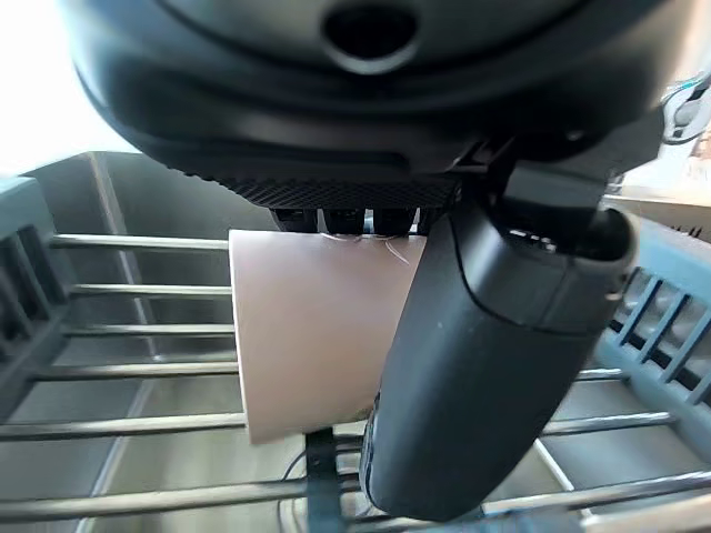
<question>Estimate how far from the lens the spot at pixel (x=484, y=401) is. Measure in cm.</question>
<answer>Maybe 6.8 cm.</answer>
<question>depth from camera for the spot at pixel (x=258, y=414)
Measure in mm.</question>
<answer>Maybe 93 mm.</answer>
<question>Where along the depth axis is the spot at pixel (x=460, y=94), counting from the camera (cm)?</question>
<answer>The depth is 4.6 cm.</answer>
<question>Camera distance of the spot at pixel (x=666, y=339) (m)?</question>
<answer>I'd say 0.207 m.</answer>
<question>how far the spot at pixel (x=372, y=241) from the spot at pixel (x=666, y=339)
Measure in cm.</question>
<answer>It comes to 21.2 cm.</answer>
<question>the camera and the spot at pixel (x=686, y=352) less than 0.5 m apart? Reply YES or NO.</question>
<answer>YES</answer>
